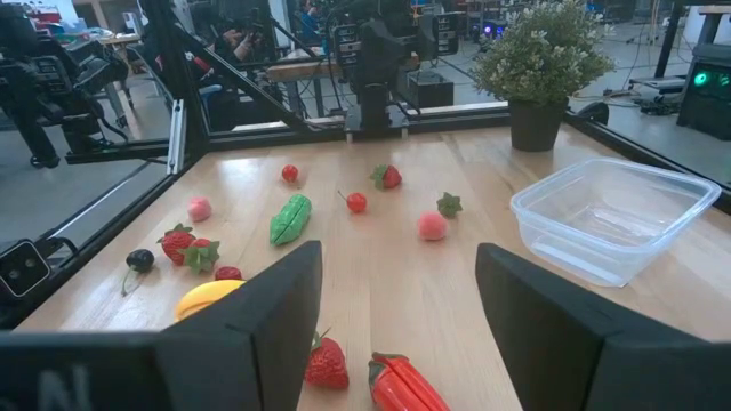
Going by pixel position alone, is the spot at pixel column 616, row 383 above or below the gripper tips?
below
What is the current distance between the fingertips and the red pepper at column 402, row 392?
~142 mm
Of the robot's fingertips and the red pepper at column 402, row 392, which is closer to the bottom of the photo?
the red pepper at column 402, row 392
